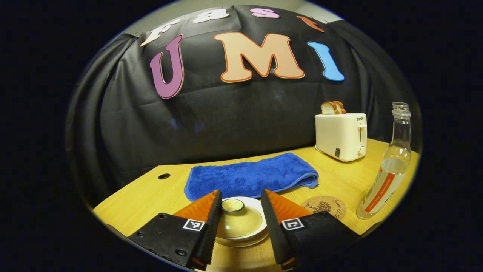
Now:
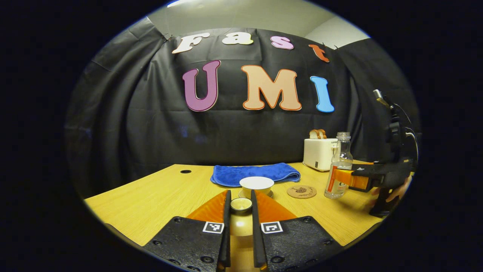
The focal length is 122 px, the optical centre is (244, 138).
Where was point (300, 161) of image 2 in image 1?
[312, 145]
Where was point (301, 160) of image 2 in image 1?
[313, 143]
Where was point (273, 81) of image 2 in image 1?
[260, 45]
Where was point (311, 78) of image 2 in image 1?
[308, 43]
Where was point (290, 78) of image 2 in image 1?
[282, 42]
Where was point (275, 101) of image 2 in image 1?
[267, 68]
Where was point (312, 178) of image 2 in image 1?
[334, 176]
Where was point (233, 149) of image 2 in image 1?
[219, 139]
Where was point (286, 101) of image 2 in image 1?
[283, 68]
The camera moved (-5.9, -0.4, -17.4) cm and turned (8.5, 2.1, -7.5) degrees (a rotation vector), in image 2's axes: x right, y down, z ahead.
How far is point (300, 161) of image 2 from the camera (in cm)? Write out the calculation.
Same point in image 1: (312, 145)
Lens distortion: too large to triangulate
Depth ≈ 65.5 cm
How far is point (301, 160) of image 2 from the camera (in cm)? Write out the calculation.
Same point in image 1: (313, 143)
Lens distortion: too large to triangulate
Depth ≈ 65.1 cm
